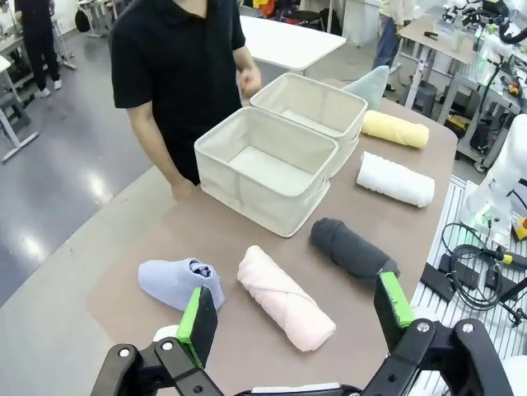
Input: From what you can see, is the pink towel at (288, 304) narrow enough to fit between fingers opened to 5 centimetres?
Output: nope
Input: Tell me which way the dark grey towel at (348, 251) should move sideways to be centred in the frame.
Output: left
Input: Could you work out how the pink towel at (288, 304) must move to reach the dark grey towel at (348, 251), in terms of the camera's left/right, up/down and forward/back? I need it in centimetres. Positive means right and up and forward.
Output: (12.8, 8.1, 7.8)
